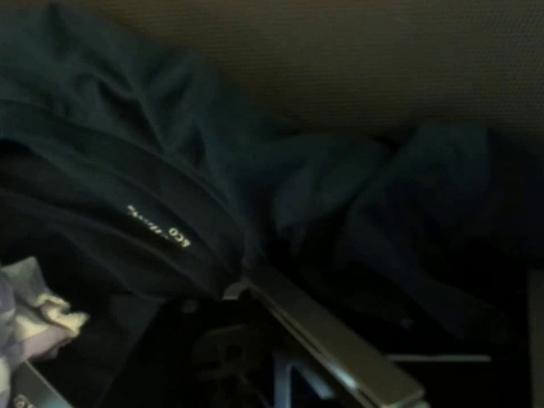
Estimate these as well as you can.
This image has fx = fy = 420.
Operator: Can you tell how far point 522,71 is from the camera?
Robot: 0.141 m
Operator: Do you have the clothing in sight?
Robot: yes
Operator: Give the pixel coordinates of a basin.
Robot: This photo doesn't show any basin.
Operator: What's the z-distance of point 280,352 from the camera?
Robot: 0.087 m
